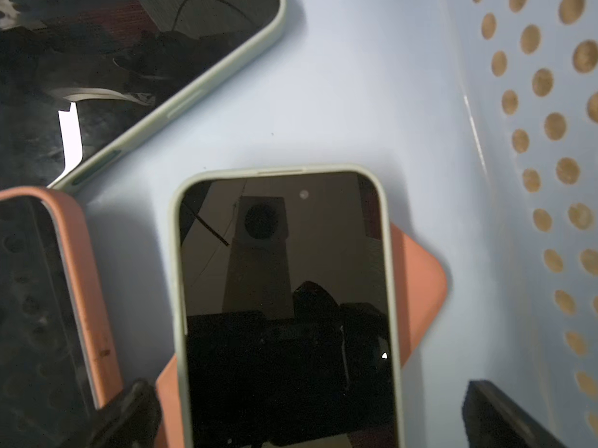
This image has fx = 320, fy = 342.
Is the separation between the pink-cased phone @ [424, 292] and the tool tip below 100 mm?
yes
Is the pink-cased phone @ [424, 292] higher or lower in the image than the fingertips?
higher
